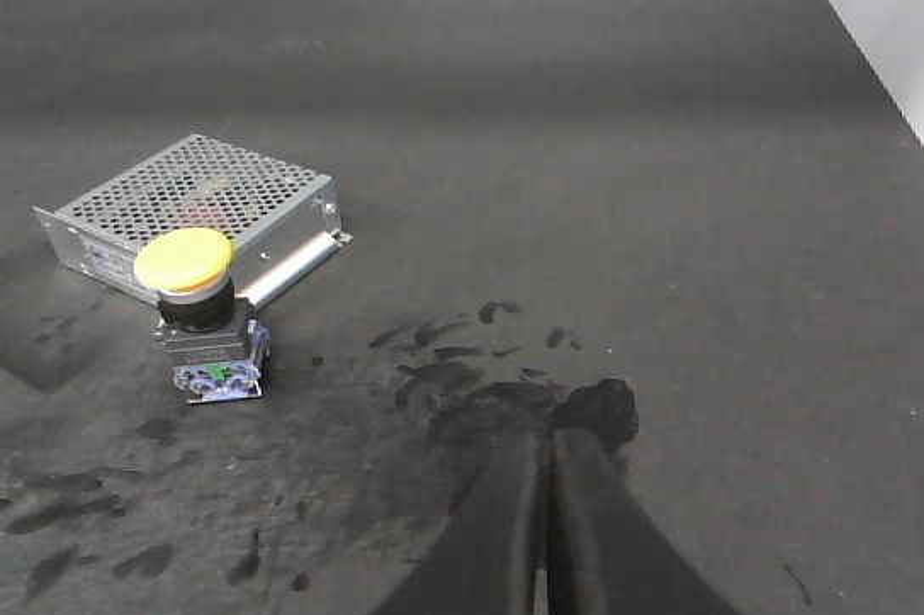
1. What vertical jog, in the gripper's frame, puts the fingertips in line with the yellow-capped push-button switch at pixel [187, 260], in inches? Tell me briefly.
The gripper should go 1.7 inches down.
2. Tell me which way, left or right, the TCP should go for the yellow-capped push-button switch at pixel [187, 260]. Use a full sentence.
Relative to my fingers, the yellow-capped push-button switch at pixel [187, 260] is on my left.
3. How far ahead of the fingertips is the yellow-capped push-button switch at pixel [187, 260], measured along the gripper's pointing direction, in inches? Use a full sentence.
In the gripper's forward direction, the gap from the tips to the yellow-capped push-button switch at pixel [187, 260] measures 8.8 inches.
